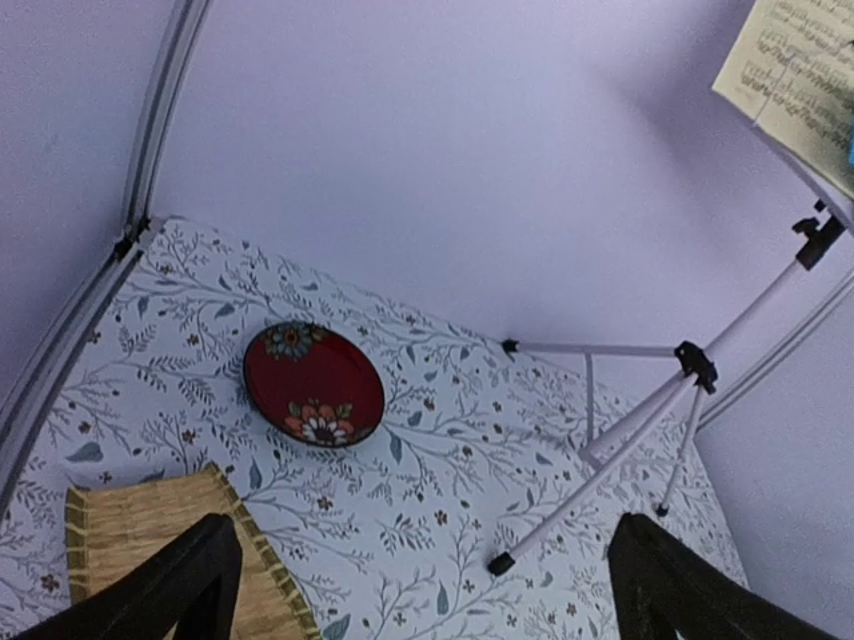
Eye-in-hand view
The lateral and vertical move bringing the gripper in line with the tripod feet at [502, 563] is eighty millimetres to the right and three hundred twenty millimetres down.
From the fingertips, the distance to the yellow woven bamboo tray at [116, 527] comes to two hundred ninety-five millimetres.
